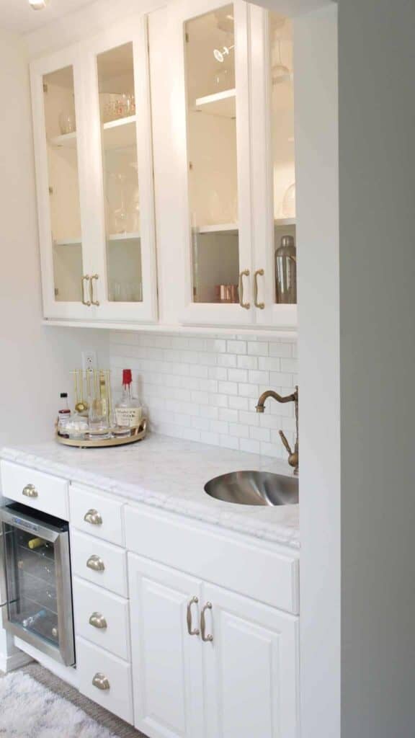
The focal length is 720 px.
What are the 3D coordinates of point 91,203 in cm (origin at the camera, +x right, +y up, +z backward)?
(-44, 62, -274)

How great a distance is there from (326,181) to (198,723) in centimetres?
159

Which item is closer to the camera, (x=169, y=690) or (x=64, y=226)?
(x=169, y=690)

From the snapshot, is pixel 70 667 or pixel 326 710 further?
pixel 70 667

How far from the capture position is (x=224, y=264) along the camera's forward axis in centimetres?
226

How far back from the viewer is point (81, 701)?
269cm

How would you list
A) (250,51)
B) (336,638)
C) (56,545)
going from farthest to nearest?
(56,545), (250,51), (336,638)

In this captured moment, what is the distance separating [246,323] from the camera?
2.21m

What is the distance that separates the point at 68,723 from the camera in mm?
2561

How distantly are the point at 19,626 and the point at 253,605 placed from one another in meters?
1.36

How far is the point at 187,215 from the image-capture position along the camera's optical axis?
237cm

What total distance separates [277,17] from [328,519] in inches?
54.3

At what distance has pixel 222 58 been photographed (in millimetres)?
2178

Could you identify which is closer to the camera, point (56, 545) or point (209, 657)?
point (209, 657)

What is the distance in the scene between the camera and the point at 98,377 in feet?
10.5

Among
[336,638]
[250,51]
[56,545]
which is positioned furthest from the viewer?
[56,545]

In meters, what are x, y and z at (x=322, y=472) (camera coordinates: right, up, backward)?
(0.26, -0.24, -1.66)

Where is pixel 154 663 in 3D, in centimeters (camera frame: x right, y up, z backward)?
(-17, -92, -227)

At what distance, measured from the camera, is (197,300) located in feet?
7.84

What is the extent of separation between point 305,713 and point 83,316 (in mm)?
1678

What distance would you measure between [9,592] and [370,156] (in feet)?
7.26

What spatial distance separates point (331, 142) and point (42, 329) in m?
1.82

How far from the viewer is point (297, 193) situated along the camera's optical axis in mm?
1612
